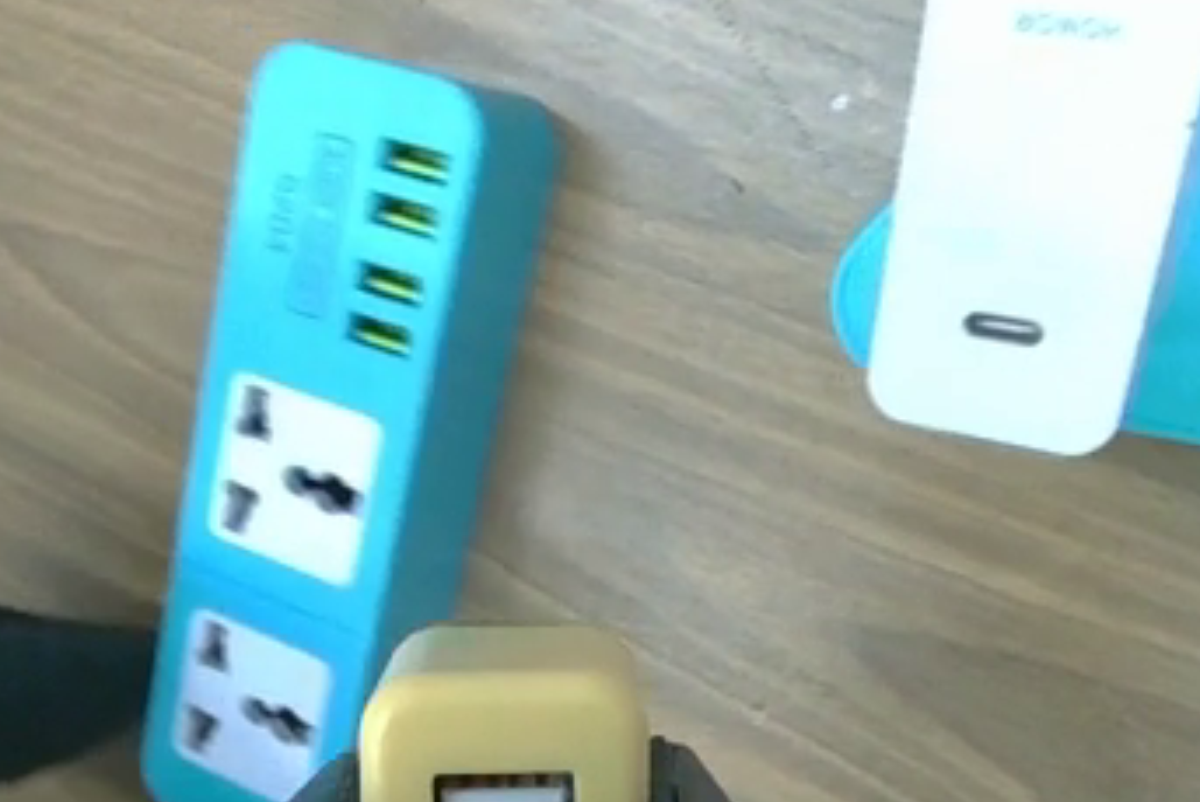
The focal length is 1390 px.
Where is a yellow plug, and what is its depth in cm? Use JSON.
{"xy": [502, 733], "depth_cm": 12.1}
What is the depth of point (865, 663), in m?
0.258
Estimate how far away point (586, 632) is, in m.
0.135
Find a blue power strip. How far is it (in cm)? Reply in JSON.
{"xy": [393, 187], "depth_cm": 24.3}
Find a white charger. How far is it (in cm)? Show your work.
Position in the image: (1075, 22)
Edges: (906, 151), (1189, 197)
Apparent span = √((1189 − 906)² + (197 − 151)²) = 287 px
Actual span ≈ 2.9 cm
Distance = focal length × actual span / apparent span = 1390 × 2.9 / 287 = 14.0 cm
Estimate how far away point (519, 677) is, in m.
0.121
